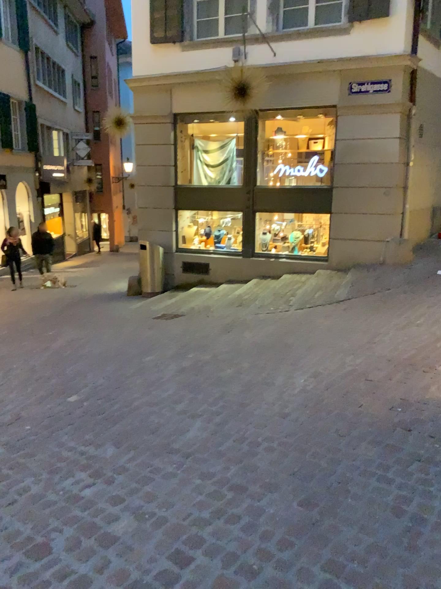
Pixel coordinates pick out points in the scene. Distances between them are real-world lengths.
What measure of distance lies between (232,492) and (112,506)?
572 mm

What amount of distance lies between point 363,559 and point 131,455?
1393mm

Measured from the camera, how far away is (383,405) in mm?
3332

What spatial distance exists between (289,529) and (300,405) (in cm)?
134

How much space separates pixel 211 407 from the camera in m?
3.44

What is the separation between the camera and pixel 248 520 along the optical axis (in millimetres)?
2160

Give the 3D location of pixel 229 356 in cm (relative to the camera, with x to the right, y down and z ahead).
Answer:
(10, 65, 466)

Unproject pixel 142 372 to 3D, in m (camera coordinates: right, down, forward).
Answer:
(-0.68, 0.75, 4.32)

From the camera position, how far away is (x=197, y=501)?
2.31 m

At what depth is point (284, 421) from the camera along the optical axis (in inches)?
124

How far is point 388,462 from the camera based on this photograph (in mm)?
2617

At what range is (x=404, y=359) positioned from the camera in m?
4.25

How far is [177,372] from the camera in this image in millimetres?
4250

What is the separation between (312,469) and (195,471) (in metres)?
0.62

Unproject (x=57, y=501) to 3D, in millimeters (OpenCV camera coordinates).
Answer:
(-783, 1030, 2352)

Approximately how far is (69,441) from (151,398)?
2.63 feet

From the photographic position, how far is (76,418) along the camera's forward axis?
3.36m
